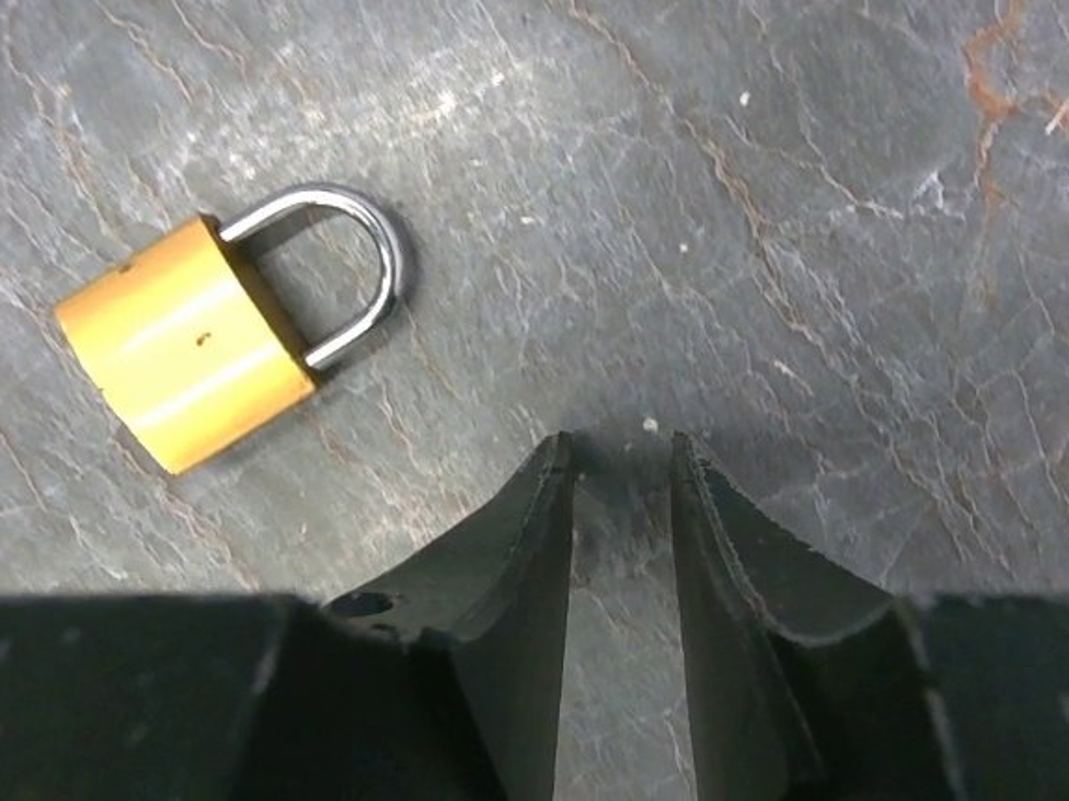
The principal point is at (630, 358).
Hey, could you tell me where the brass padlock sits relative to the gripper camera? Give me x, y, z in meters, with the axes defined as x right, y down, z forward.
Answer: (-0.077, -0.004, 0.137)
